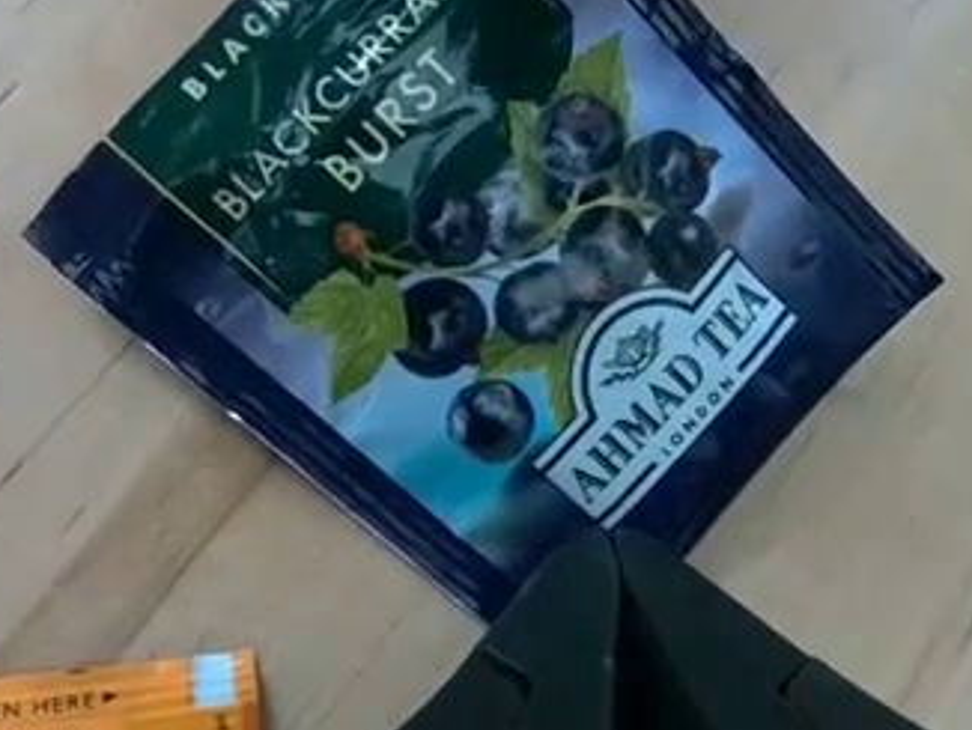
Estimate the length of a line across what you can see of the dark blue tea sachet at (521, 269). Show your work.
True size ≈ 6.7 cm
Edges: (236, 4), (747, 479)
Size in pixels = √((747 - 236)² + (479 - 4)²) = 698 px
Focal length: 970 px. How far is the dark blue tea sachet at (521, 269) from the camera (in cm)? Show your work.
Depth = focal length · true size / size in pixels = 970 · 6.7 / 698 = 9.3 cm
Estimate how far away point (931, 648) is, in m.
0.103
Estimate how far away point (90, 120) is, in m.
0.086
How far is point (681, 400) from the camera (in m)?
0.098
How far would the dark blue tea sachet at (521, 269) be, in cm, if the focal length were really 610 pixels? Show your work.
Depth = focal length · true size / size in pixels = 610 · 6.7 / 698 = 5.9 cm
